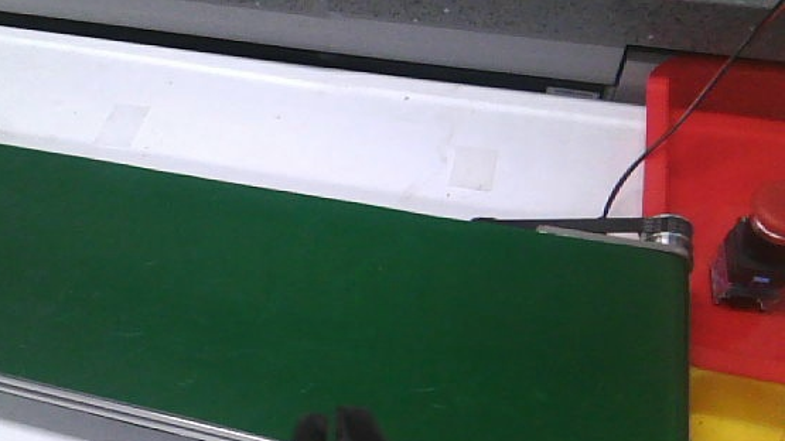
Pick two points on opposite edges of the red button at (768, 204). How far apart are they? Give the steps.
Real size ≈ 3.1 cm
Edge pixels: (768, 183), (768, 240)
Size in pixels = 240 - 183 = 57 px
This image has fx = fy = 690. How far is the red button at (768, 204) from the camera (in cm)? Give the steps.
Distance from the camera = focal length * real size / size in pixels = 690 * 3.1 / 57 = 37.5 cm
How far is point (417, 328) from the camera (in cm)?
34.9
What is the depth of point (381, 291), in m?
0.36
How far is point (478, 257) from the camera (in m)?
0.37
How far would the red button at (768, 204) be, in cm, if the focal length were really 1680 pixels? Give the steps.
Distance from the camera = focal length * real size / size in pixels = 1680 * 3.1 / 57 = 91.4 cm
